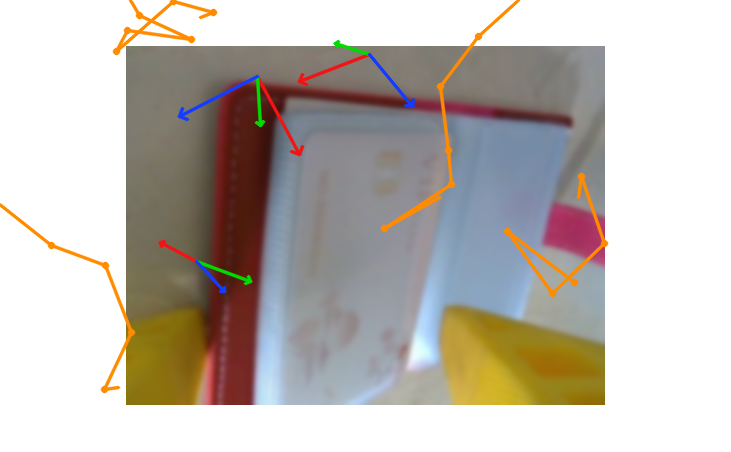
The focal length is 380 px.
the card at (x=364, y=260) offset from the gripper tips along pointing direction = 1.4 centimetres.
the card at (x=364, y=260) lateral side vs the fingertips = Right.
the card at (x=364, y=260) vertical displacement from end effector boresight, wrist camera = 0.9 centimetres up.
